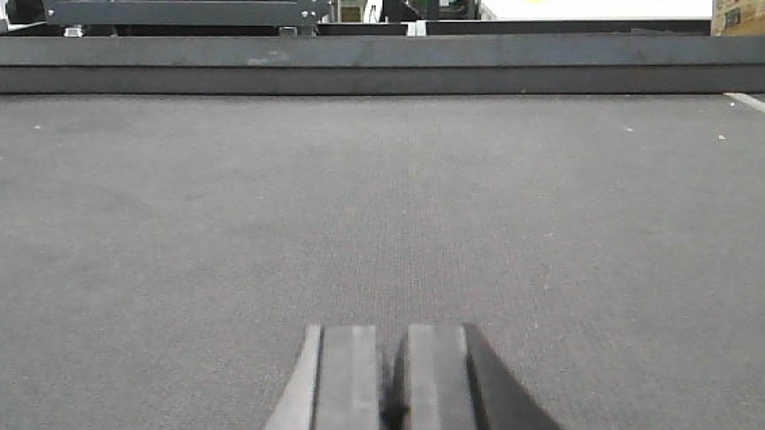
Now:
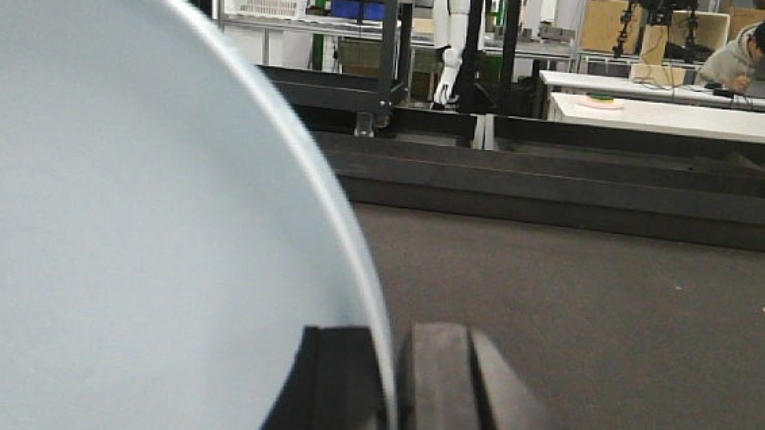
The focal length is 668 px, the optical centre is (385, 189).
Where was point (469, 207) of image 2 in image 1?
[403, 85]
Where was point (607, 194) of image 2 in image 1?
[547, 51]
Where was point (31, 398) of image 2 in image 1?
out of view
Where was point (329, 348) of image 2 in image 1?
on the gripper
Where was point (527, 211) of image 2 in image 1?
[465, 82]
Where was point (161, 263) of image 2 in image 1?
out of view
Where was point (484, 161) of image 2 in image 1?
[416, 49]
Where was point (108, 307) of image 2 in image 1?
out of view
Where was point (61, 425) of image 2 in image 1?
out of view
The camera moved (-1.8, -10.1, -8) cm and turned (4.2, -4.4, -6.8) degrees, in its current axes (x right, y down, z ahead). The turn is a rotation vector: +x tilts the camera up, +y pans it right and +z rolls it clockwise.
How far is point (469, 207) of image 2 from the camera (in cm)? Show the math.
In image 1: (403, 85)
Lens distortion: small
With the camera's turn undone = (403, 85) rotated by (-4.2, 4.4, 6.8) degrees = (463, 140)
Parallax in y = 140 - 207 = -67 px
Pixels from centre = 140 - 189 = -49 px
Depth = (focal length * move down - pixels from centre * move ahead) / parallax = (668 * (-10.1) - (-49) * (-8)) / (-67) = (-6746.8 - 392) / (-67) = -7138.8 / (-67) = 106.5 cm
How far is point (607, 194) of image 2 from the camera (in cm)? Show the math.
In image 1: (547, 51)
Lens distortion: small
With the camera's turn undone = (547, 51) rotated by (-4.2, 4.4, 6.8) degrees = (613, 122)
Parallax in y = 122 - 194 = -72 px
Pixels from centre = 122 - 189 = -67 px
Depth = (focal length * move down - pixels from centre * move ahead) / parallax = (668 * (-10.1) - (-67) * (-8)) / (-72) = (-6746.8 - 536) / (-72) = -7282.8 / (-72) = 101.2 cm
